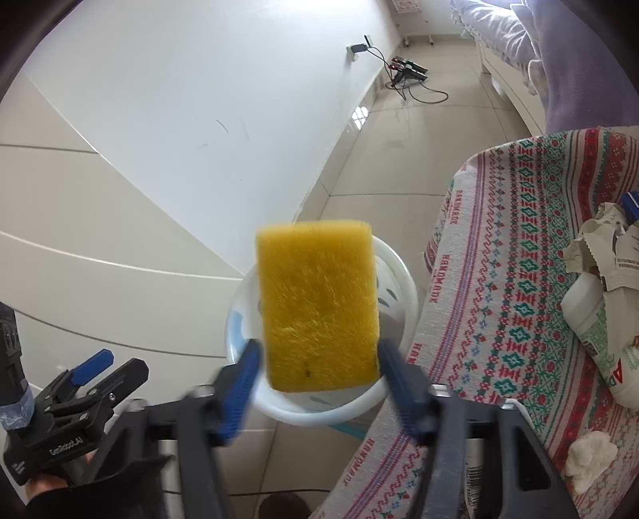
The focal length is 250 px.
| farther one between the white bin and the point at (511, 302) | The white bin |
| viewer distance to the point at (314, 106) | 634 millimeters |
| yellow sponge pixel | (317, 305) |
